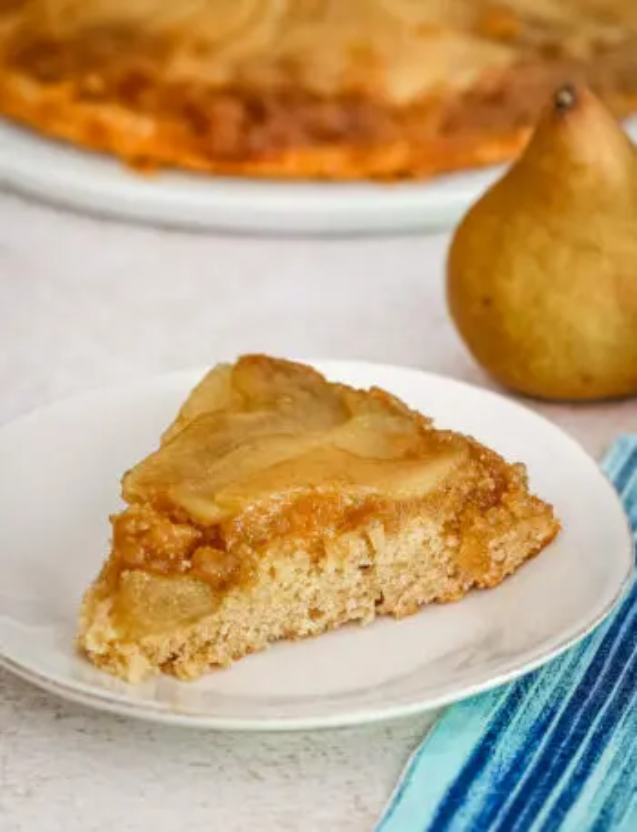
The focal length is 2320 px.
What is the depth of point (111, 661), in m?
0.53
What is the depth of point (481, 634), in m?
0.56
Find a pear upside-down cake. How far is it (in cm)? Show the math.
Position in the image: (297, 523)
Edges: (90, 588), (523, 468)
Size in pixels = √((523 - 90)² + (588 - 468)²) = 449 px
True size ≈ 11.0 cm
Distance = focal length × true size / size in pixels = 2320 × 11.0 / 449 = 56.8 cm
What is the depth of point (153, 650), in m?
0.54
